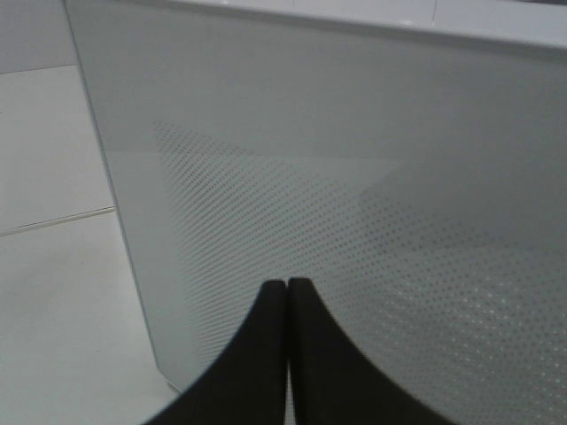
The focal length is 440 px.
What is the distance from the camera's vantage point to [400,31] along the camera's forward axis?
0.098 m

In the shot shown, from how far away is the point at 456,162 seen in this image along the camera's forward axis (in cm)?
10.5

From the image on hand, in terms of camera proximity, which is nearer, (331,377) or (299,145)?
(331,377)

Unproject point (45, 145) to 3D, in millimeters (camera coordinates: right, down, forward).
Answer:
(-341, -69, 637)

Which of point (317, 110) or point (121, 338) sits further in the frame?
point (121, 338)

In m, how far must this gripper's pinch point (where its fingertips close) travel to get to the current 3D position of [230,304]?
0.083

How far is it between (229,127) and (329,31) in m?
0.051

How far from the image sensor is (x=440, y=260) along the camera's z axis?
0.391 feet

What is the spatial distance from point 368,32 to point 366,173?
37mm

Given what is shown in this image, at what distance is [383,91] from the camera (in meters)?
0.107

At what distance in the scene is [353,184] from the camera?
126mm

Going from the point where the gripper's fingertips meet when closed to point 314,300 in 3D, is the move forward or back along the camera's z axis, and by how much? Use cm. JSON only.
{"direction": "back", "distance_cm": 1.8}

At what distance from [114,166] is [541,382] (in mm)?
182

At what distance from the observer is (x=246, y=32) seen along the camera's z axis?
0.406 ft

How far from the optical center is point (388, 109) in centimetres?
10.9

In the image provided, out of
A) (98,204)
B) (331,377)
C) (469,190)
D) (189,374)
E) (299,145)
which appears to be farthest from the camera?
(98,204)

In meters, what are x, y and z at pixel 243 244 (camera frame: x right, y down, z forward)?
(-0.015, 0.020, 0.172)

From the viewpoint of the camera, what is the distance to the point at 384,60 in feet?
0.340

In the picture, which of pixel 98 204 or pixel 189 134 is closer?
pixel 189 134

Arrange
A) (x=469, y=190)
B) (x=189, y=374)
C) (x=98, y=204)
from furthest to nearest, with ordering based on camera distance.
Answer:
1. (x=98, y=204)
2. (x=189, y=374)
3. (x=469, y=190)

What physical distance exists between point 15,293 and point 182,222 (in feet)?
0.936

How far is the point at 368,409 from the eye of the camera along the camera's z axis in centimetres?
6.4

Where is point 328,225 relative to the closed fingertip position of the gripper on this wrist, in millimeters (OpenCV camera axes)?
(15, -22, 18)

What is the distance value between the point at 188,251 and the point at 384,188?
111mm

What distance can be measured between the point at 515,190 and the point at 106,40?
0.146 m

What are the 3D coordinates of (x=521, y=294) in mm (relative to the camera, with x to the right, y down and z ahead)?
(59, 25, 110)

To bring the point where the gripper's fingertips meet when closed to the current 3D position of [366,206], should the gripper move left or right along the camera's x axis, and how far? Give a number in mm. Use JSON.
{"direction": "right", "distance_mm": 25}
